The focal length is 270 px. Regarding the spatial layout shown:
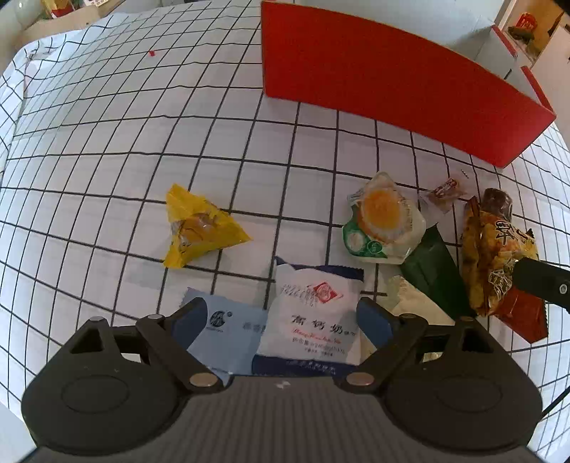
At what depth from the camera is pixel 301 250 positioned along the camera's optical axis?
0.611 feet

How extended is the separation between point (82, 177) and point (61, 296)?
0.387 feet

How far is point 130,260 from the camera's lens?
0.593 feet

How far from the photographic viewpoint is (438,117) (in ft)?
0.636

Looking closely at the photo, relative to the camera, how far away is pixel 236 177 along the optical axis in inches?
8.07

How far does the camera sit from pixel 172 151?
0.214m

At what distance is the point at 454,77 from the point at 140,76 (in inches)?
13.24

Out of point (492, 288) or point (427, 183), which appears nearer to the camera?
point (492, 288)

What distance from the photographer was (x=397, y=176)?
0.209 metres

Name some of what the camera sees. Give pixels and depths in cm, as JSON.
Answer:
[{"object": "small candy", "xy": [445, 188], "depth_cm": 19.1}, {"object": "yellow triangular packet", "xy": [200, 228], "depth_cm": 15.6}, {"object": "dark green packet", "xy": [431, 274], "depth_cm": 17.1}, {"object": "egg-printed packet", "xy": [385, 217], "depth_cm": 16.3}, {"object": "white milk-candy packet", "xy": [314, 313], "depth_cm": 14.7}, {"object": "yellow-and-red chips bag", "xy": [495, 259], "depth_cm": 13.0}]

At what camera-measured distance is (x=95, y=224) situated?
7.50 inches

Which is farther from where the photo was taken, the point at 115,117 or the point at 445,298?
the point at 115,117

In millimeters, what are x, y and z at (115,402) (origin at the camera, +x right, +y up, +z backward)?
(-38, -38, -43)

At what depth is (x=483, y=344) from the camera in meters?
0.065

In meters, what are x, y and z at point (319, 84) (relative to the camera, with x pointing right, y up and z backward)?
(0.033, 0.133, -0.204)

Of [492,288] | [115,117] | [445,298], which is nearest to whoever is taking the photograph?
[492,288]

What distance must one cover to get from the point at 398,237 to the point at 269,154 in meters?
0.121
